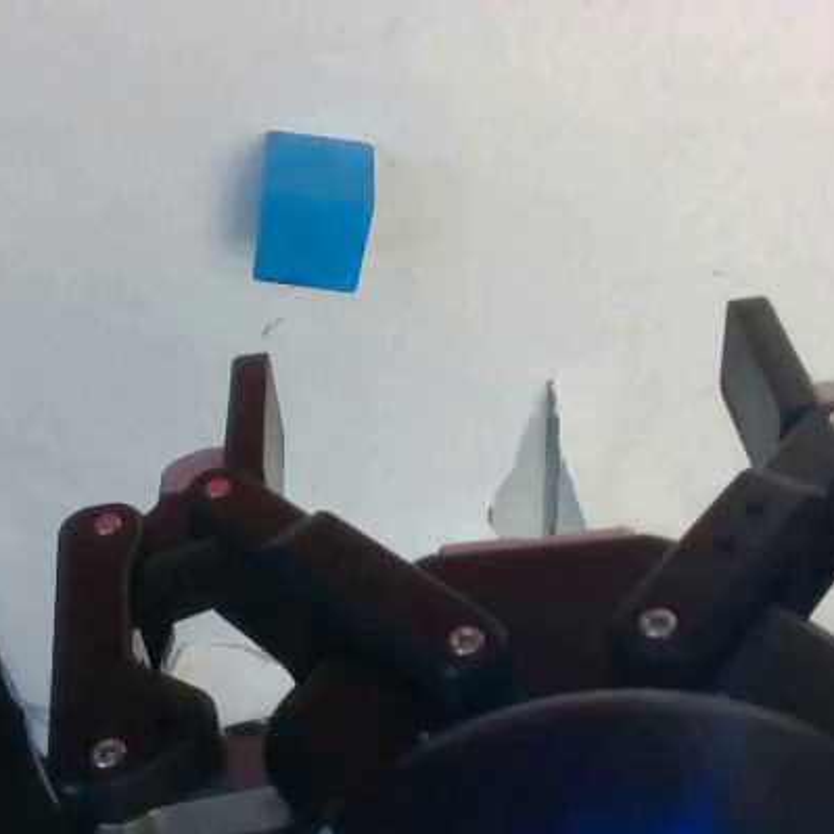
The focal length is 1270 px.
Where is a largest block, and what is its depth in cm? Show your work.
Location: (312, 210)
Edge pixels: (307, 287), (322, 135)
Span in the image = √((322 − 307)² + (287 − 135)²) = 153 px
Physical span ≈ 6.7 cm
Distance from the camera = focal length × physical span / span in the image = 1270 × 6.7 / 153 = 55.6 cm
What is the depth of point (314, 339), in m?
0.671
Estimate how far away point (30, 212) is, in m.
0.613
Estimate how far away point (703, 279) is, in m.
0.639
